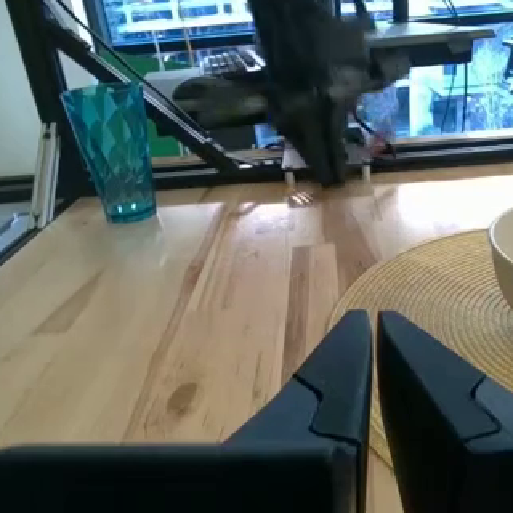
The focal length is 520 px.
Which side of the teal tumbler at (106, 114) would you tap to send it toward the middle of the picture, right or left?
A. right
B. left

B.

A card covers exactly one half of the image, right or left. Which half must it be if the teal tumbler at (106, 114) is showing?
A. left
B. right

B.

